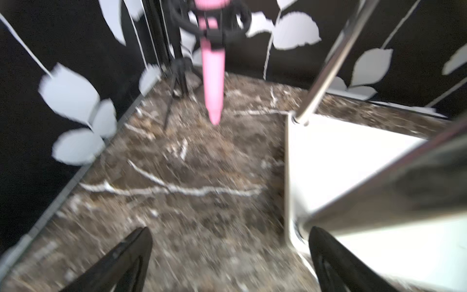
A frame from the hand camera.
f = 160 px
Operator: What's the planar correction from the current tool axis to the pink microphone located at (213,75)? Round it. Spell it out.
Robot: two centimetres to the left, six centimetres up
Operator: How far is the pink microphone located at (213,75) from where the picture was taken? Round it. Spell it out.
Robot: twenty-four centimetres
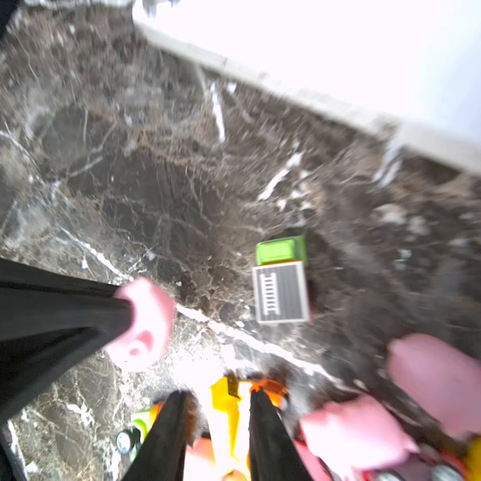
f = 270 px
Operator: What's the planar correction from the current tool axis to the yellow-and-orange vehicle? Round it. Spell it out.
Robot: one centimetre to the right, six centimetres down
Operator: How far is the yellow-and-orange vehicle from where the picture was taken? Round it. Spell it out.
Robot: sixteen centimetres
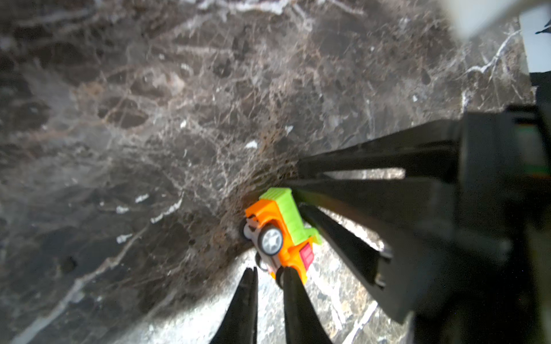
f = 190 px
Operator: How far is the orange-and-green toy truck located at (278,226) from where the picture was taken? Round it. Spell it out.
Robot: ten centimetres
